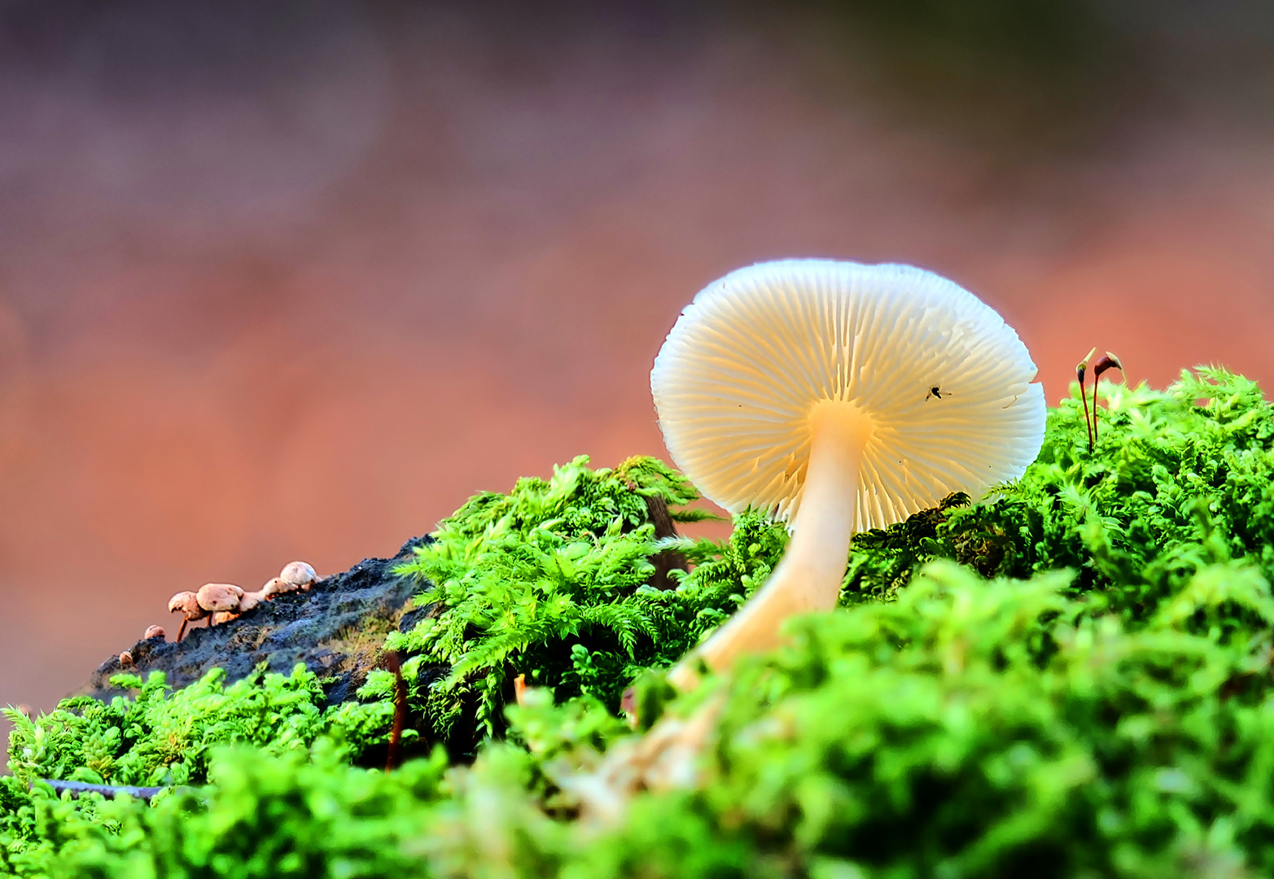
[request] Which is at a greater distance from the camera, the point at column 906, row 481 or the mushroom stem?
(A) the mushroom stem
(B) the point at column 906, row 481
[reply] (B) the point at column 906, row 481
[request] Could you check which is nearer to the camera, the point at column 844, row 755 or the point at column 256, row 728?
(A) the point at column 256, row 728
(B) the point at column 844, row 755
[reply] (B) the point at column 844, row 755
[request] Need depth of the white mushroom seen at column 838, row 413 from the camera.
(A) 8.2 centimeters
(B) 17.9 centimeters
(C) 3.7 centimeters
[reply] (A) 8.2 centimeters
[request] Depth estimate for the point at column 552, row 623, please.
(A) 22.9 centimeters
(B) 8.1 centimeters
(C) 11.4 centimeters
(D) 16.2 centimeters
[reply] (B) 8.1 centimeters
